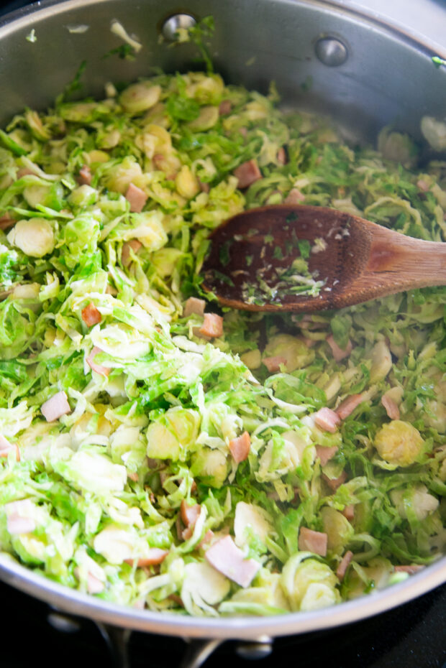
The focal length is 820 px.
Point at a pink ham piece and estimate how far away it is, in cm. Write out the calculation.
Position in the image: (231, 562)
Edge pixels: (211, 545), (252, 579)
Span in pixels = sqrt((252 - 211)**2 + (579 - 545)**2) = 53 px
Real span ~ 2.6 cm
Depth = focal length * real span / span in pixels = 820 * 2.6 / 53 = 40.2 cm
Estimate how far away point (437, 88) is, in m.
0.509
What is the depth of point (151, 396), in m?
0.446
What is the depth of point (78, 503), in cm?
40.3
